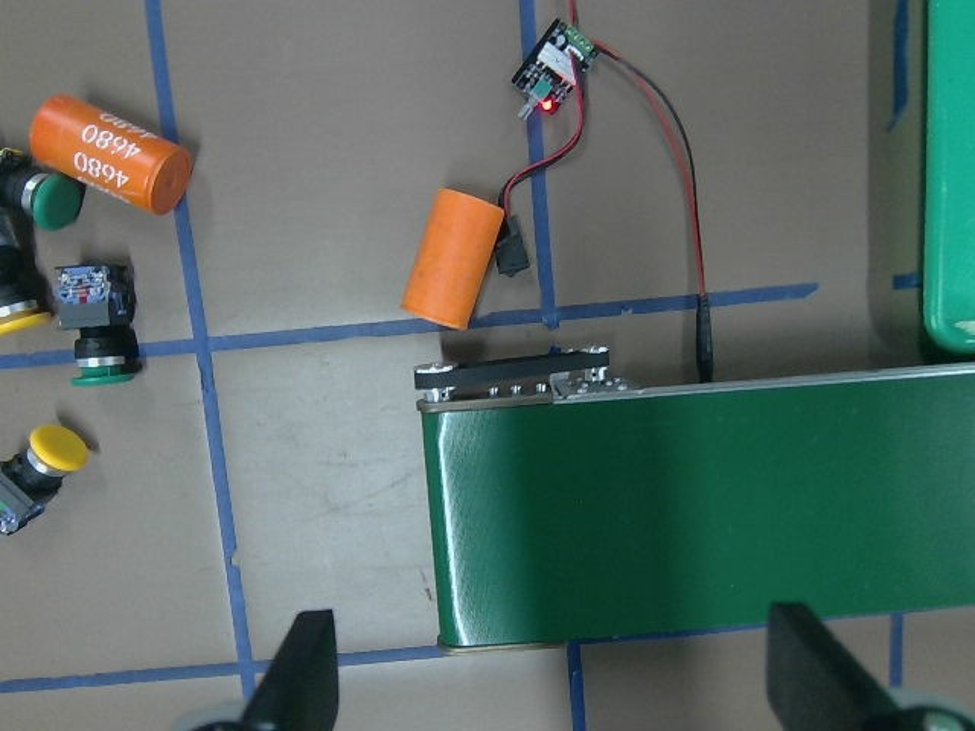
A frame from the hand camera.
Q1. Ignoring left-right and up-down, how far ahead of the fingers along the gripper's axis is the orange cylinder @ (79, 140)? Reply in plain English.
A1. About 281mm.

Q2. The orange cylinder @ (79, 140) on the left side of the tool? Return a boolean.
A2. True

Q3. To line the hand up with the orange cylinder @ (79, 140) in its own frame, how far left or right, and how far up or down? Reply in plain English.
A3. The gripper should go 262mm left and 163mm up.

